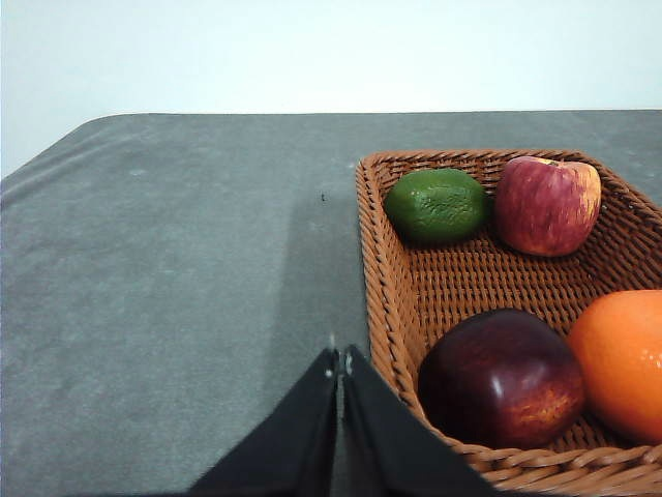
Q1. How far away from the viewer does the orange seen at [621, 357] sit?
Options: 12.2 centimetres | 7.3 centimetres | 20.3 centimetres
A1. 20.3 centimetres

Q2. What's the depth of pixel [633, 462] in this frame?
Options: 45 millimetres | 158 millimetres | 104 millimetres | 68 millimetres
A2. 158 millimetres

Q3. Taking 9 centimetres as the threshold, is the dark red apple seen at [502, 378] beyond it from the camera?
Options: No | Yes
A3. Yes

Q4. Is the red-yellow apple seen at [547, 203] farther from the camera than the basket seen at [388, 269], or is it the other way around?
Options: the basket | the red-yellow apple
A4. the red-yellow apple

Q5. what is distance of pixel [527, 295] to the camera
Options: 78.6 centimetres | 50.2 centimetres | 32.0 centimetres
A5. 32.0 centimetres

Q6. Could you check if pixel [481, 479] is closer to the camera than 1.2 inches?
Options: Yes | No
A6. No

